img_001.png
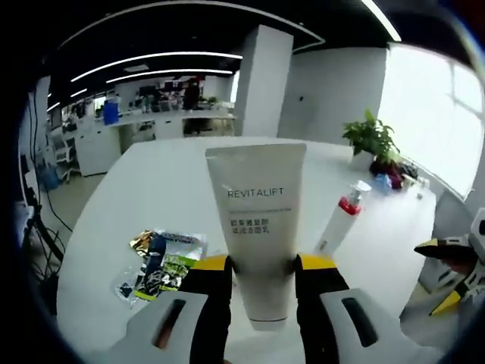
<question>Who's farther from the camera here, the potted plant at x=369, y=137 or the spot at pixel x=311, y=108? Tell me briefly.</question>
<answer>The spot at pixel x=311, y=108 is the farther one.</answer>
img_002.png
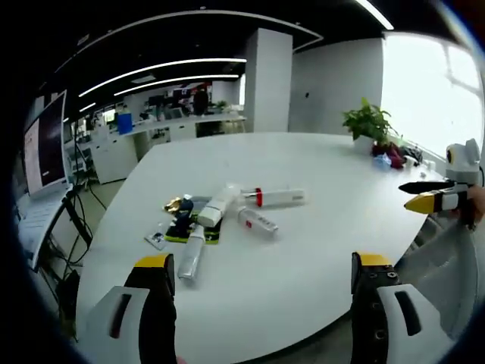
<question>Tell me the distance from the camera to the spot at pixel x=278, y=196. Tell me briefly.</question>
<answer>Depth: 38.1cm.</answer>
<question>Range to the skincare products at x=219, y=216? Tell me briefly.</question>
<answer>Somewhere near 32.2cm.</answer>
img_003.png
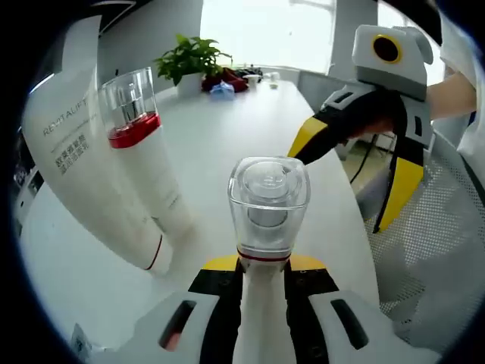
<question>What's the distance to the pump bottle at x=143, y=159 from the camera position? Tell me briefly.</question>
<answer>Roughly 8.9cm from the viewpoint.</answer>
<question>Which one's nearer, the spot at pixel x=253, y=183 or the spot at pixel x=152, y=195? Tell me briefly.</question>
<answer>Should be the spot at pixel x=253, y=183.</answer>
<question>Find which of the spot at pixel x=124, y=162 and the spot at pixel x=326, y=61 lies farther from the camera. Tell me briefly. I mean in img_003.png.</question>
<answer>The spot at pixel x=326, y=61, it's more distant.</answer>
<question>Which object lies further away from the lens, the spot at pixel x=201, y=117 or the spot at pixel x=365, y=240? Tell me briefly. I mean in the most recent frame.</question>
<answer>I'd go with the spot at pixel x=201, y=117.</answer>
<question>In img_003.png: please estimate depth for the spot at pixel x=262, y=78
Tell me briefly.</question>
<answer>That's 128.9cm.</answer>
